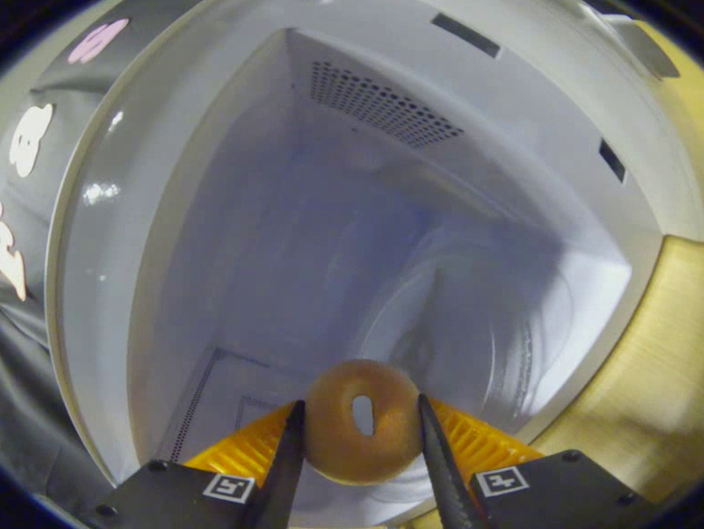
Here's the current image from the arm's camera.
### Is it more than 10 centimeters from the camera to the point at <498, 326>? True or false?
True.

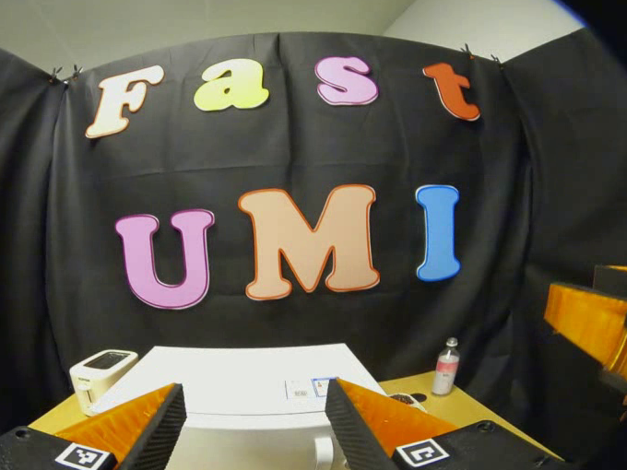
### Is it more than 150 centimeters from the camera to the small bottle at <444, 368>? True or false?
False.

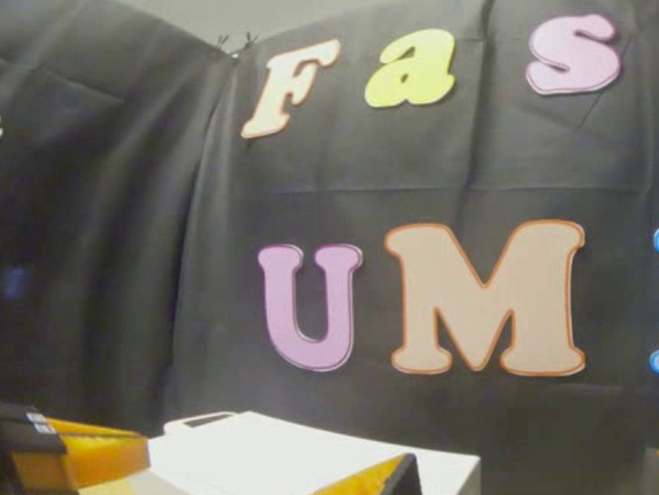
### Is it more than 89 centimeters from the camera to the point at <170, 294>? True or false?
True.

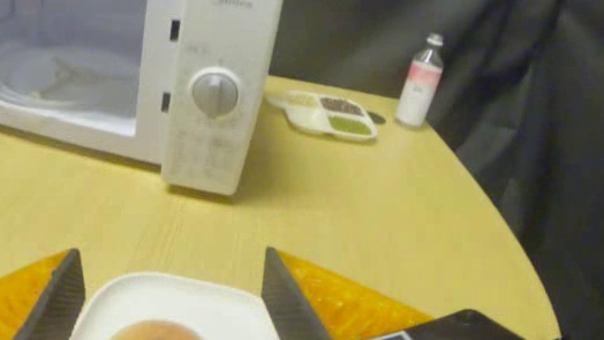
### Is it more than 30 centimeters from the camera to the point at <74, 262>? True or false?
False.

